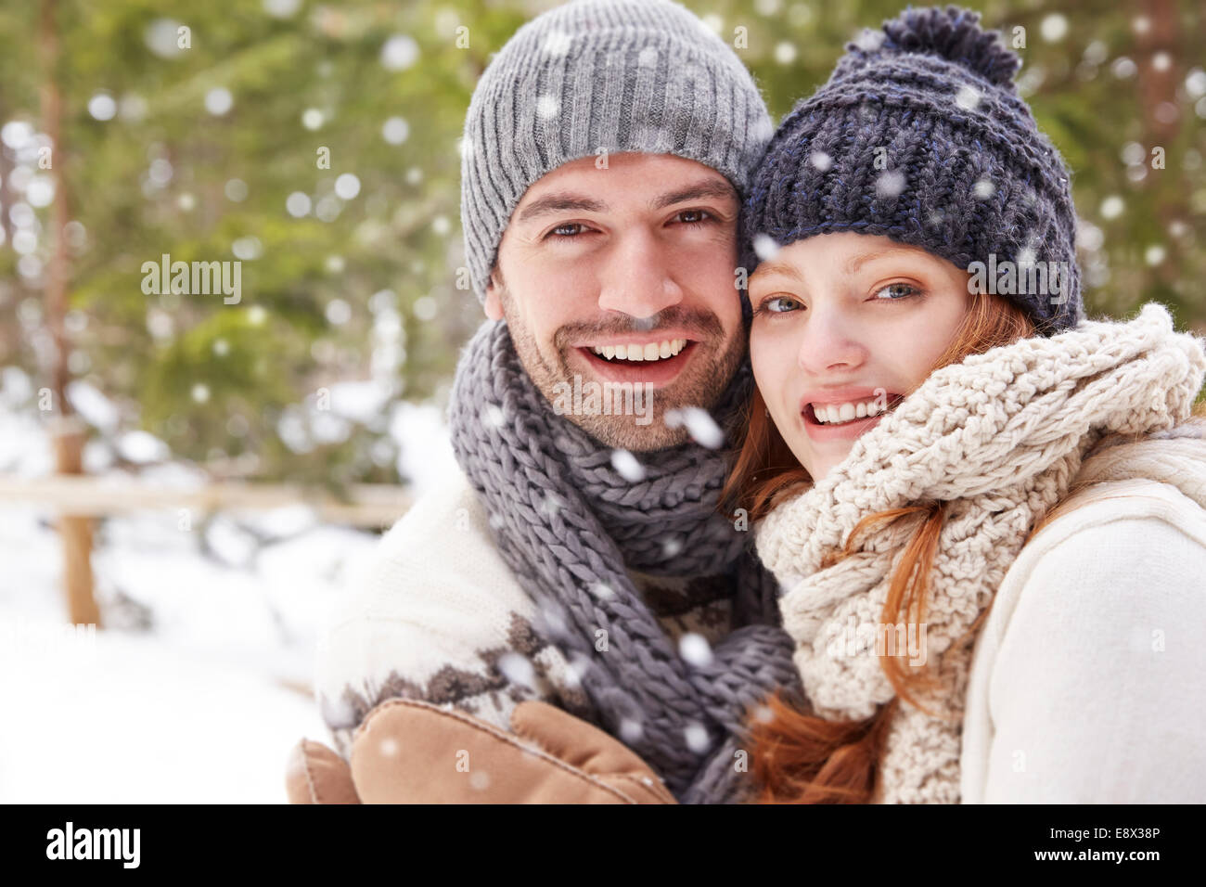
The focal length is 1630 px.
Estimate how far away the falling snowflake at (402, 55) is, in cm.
173.2
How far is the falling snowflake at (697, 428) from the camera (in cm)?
85.5
